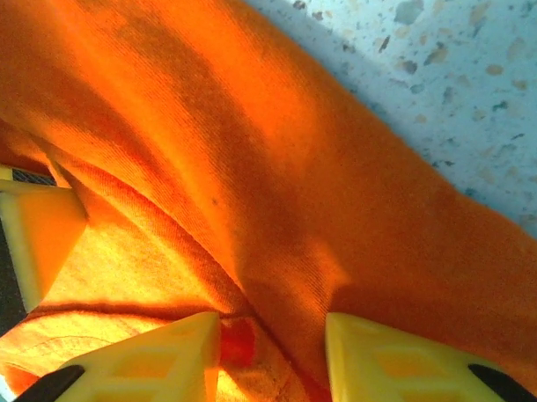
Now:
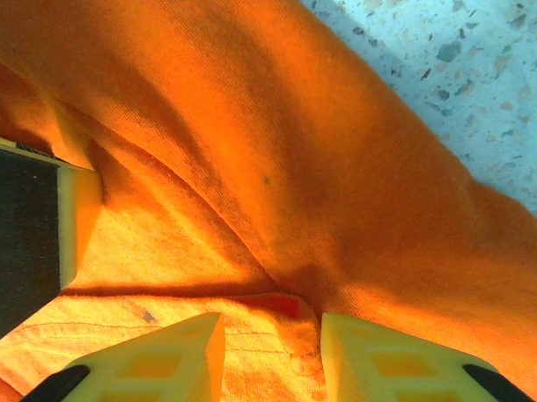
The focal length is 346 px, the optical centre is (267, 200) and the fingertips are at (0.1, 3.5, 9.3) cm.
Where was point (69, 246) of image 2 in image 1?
[27, 270]
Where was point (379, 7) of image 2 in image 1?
out of view
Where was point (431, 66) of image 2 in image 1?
[390, 33]
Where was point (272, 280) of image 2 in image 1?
[248, 302]
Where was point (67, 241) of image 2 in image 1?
[24, 265]
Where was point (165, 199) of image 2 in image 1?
[133, 218]
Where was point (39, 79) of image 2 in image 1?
out of view
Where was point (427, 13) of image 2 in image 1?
out of view
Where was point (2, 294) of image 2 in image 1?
out of view
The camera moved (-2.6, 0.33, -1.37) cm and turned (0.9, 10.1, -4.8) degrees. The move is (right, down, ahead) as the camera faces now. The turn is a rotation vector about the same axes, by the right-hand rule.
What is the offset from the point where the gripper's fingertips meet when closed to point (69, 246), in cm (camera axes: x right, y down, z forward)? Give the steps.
In image 1: (27, 270)
Lens distortion: small
With the camera's turn undone = (27, 270) rotated by (-0.9, -10.1, 4.8) degrees = (-85, 261)
Disparity in x = -85 - 69 = -154 px
Pixels from centre = -85 - 267 = -352 px
Depth = (focal length × move right - pixels from centre × move ahead) / disparity = (346 × (-2.6) - (-352) × (-1.37)) / (-154) = (-899.6 - 482.24) / (-154) = -1381.84 / (-154) = 9.0 cm
Right of the camera = (x - centre x) × depth / focal length = (69 - 267) × 9.0 / 346 = -5.2 cm
Down from the camera = (y - centre y) × depth / focal length = (246 - 200) × 9.0 / 346 = 1.2 cm
Offset = (right, down, depth) - fingertips = (-5.2, 1.2, 9.0) - (0.1, 3.5, 9.3) = (-5.3, -2.3, -0.3) cm
Between the fingers? no
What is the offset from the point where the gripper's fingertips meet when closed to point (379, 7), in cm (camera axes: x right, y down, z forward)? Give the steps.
In image 1: out of view, so can't triangulate
Depth ≈ 8.4 cm
Right of the camera = (x - centre x) × depth / focal length = (379 - 267) × 8.4 / 346 = 2.7 cm
Down from the camera = (y - centre y) × depth / focal length = (7 - 200) × 8.4 / 346 = -4.7 cm
Offset = (right, down, depth) - fingertips = (2.7, -4.7, 8.4) - (0.1, 3.5, 9.3) = (2.6, -8.2, -0.9) cm
Between the fingers? no
